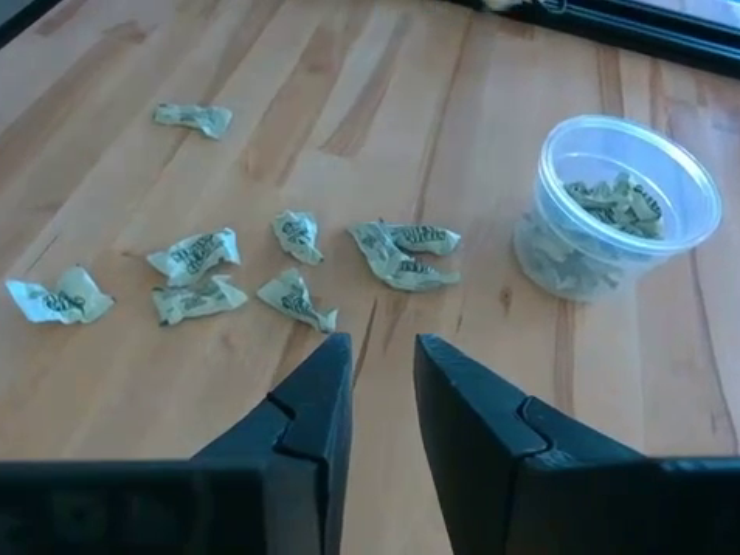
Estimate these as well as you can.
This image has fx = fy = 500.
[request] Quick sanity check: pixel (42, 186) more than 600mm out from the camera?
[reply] No.
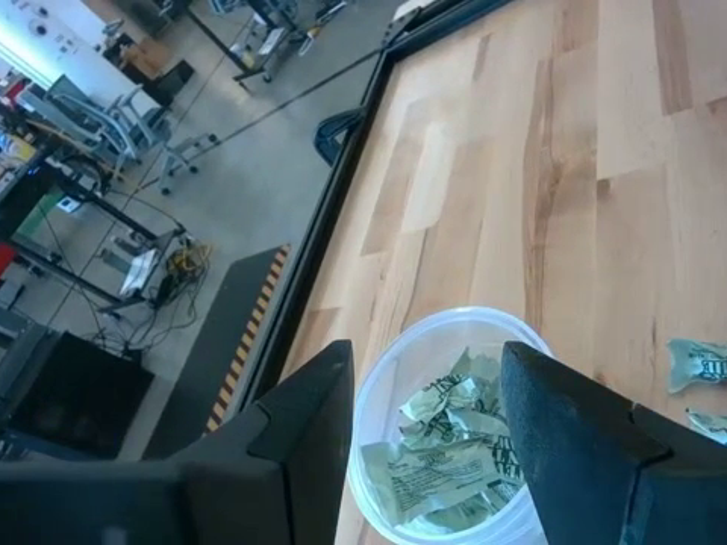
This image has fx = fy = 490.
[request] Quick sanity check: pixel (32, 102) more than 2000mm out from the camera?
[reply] Yes.
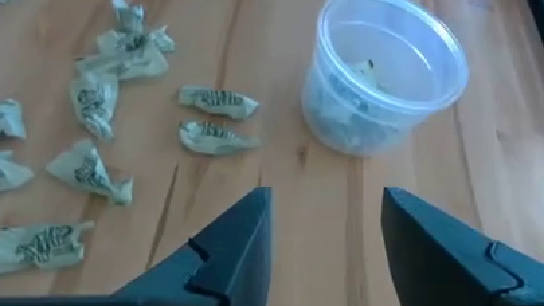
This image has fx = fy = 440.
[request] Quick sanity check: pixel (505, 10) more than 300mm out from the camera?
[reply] Yes.
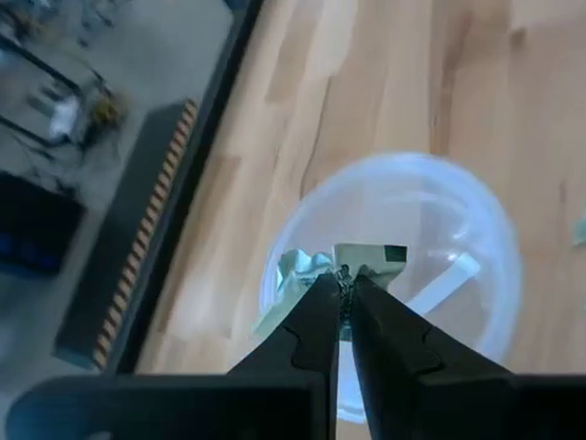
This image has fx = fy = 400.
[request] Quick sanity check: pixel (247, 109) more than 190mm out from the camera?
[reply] Yes.
